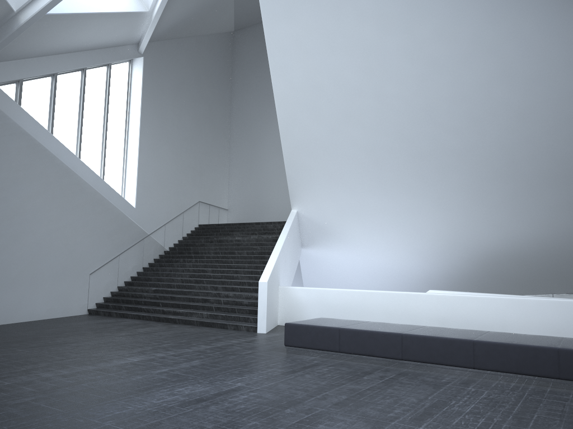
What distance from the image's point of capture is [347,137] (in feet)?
46.0

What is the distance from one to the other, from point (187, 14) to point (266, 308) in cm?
1256

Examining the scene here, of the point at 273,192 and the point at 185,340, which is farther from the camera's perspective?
the point at 273,192

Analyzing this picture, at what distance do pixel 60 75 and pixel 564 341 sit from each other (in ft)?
50.2

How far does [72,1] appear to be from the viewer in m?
12.9

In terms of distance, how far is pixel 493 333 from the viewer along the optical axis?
8.57 m

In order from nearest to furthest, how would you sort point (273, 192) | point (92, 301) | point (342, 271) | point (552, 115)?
point (552, 115), point (92, 301), point (342, 271), point (273, 192)

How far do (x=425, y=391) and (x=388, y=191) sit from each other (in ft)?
28.7

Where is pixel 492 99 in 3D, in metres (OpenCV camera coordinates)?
(4.48, -2.50, 10.80)

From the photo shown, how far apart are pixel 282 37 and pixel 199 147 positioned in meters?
11.7

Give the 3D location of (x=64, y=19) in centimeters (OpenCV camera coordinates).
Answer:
(-570, -501, 1275)

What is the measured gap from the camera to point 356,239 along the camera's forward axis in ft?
57.3

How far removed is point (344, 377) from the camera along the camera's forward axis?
7389 millimetres

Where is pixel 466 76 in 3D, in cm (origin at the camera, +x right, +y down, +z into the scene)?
(389, -298, 1074)

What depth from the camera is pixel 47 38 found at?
13.2 m

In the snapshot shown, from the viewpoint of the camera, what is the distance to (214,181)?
2514 cm

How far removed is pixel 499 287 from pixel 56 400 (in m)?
13.1

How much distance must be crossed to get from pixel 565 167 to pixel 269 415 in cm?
910

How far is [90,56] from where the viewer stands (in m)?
16.1

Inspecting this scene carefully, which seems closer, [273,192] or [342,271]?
[342,271]

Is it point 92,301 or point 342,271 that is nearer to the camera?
point 92,301

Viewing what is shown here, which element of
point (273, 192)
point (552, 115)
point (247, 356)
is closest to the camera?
point (247, 356)

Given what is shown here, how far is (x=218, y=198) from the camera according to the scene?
25.6 meters
